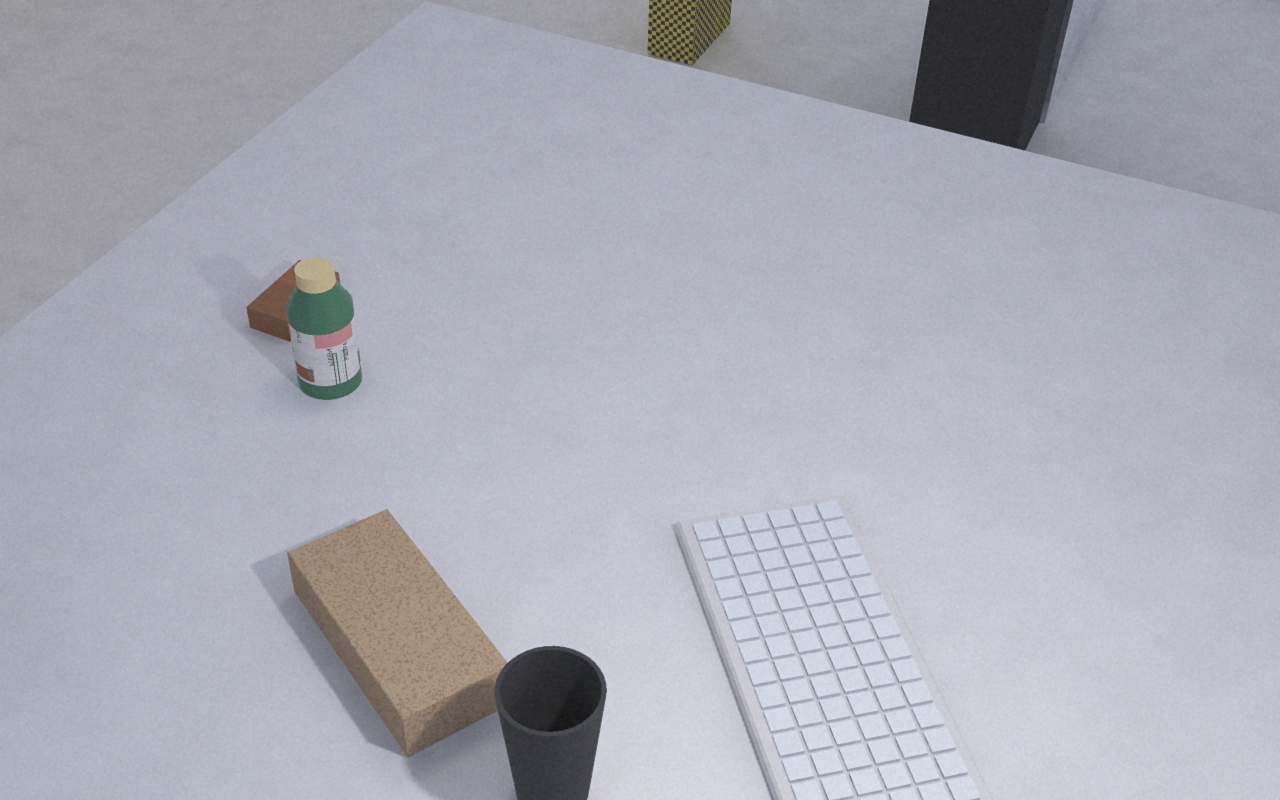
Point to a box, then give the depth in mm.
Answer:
(398, 630), 976 mm

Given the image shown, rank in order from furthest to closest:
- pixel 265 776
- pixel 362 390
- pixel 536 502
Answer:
1. pixel 362 390
2. pixel 536 502
3. pixel 265 776

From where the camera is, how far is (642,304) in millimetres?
1311

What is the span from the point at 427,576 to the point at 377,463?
0.550ft

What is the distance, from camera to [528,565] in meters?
1.078

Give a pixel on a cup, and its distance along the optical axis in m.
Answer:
(551, 705), 0.920 m

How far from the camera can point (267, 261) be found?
1.343 metres

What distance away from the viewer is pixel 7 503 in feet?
3.641

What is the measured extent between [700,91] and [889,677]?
31.35 inches

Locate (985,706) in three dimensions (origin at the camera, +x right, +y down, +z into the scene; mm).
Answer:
(230, 204, 994)

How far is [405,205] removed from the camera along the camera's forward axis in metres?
1.416

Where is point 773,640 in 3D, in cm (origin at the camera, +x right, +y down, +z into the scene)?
(9.0, 16.2, 101.0)

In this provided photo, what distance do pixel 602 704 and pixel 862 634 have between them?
0.231 meters

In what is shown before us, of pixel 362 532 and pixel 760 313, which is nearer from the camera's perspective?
pixel 362 532

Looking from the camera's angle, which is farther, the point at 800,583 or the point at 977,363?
the point at 977,363

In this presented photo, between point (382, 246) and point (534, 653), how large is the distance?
58.2 cm

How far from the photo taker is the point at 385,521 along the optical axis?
1049mm

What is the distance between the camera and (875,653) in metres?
1.004

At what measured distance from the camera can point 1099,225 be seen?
142.2 centimetres
